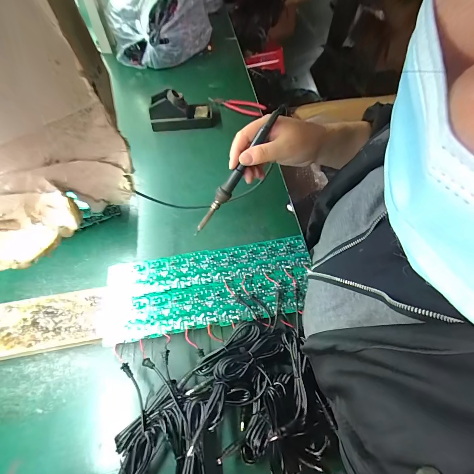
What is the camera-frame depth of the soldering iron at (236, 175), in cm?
38.0
